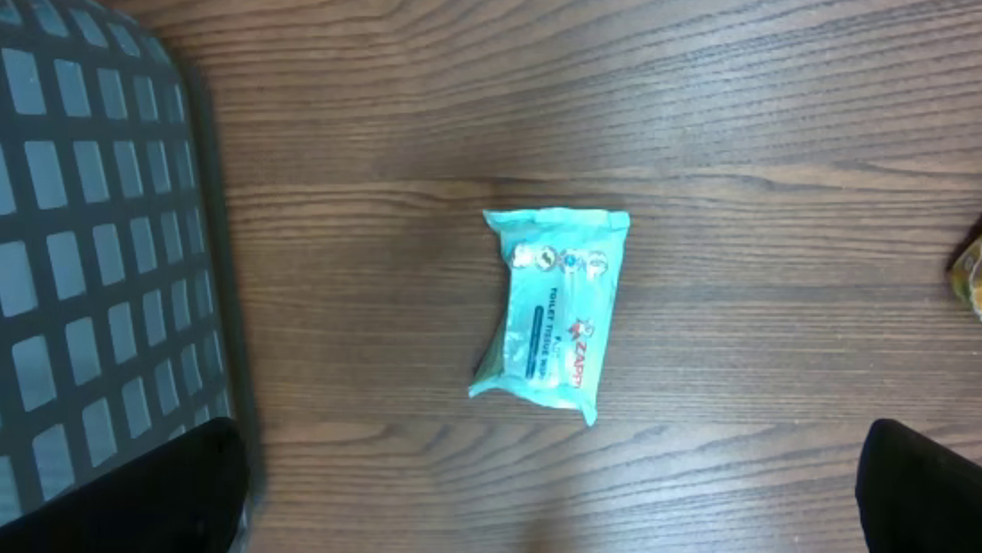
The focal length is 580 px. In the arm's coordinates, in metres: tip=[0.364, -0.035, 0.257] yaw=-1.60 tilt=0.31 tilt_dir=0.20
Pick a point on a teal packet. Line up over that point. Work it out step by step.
Teal packet: at (562, 244)
Going straight down, the gripper lands at: (573, 237)
Gap right in the image ≈ -0.006 m
Gap up in the image ≈ -0.004 m
Image right, in the arm's axes = (cos(yaw), sin(yaw)) = (cos(-1.60), sin(-1.60)) = (-0.029, -1.000)
Image up, in the arm's axes = (-sin(yaw), cos(yaw)) = (1.000, -0.029)
Move = gap right × image right + gap up × image up = -0.006 × (-0.029, -1.000) + (-0.004) × (1.000, -0.029) = (-0.004, 0.006) m
New position = tip + move = (0.364, -0.035) + (-0.004, 0.006) = (0.360, -0.029) m
Length of the move = √((-0.004)² + 0.006²) = 0.007 m
Already lined up (within 0.02 m)? 0.007 < 0.02, so yes
